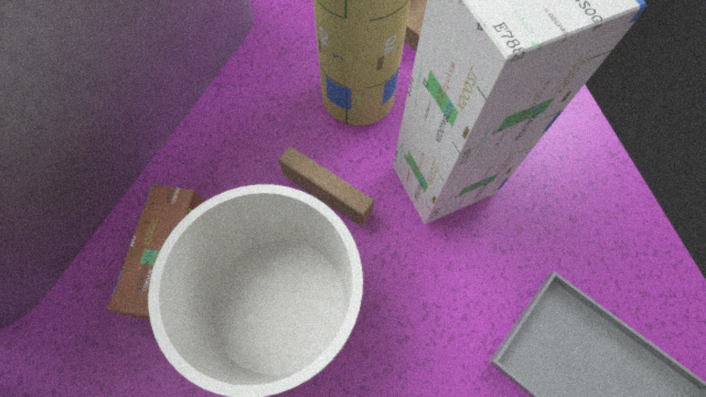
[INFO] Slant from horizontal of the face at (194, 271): 86 deg
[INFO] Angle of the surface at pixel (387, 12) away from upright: 0 deg
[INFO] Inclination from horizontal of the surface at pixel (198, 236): 88 deg
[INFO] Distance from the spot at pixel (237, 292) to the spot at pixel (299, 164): 87 mm
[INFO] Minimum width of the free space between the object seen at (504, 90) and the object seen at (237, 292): 56 mm
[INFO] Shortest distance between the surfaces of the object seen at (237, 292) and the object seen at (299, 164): 23 mm
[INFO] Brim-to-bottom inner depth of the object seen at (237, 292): 65 mm
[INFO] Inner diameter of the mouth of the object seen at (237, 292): 88 mm
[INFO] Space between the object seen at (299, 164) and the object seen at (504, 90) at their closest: 27 mm
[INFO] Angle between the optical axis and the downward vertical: 23 deg
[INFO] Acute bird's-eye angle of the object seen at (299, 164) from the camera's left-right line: 35 deg
